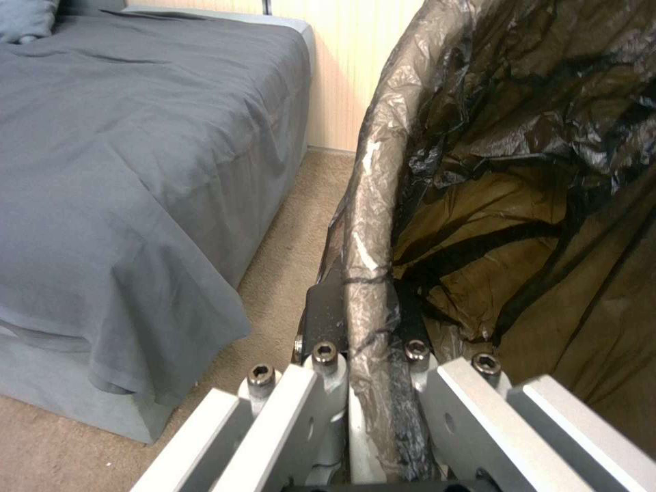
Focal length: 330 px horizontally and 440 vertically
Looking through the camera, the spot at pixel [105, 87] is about 21 inches away.
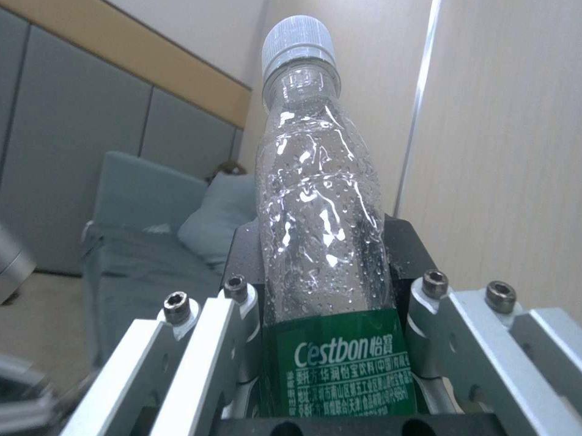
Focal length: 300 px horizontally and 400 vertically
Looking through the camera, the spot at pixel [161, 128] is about 67 inches away.
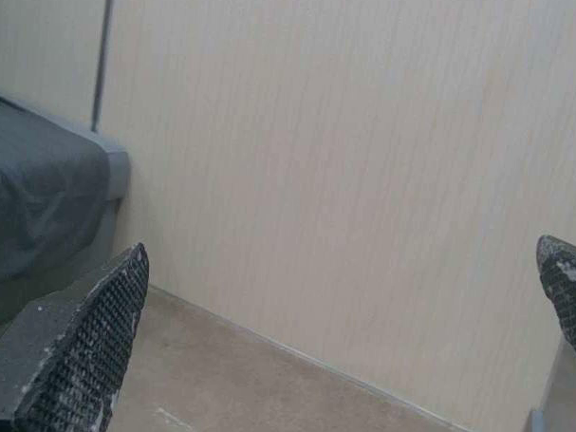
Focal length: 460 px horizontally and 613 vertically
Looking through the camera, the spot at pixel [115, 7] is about 52 inches away.
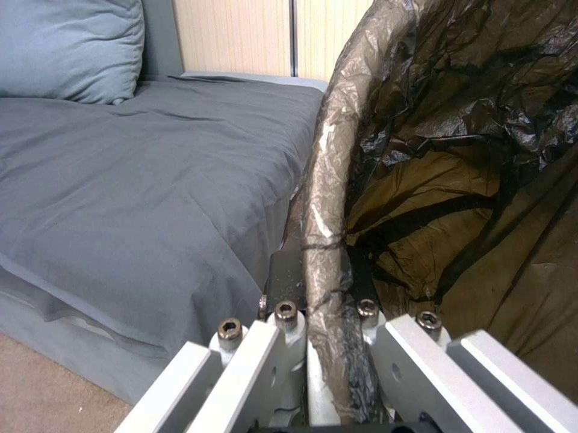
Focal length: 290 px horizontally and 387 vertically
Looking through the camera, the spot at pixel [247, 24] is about 38 inches away.
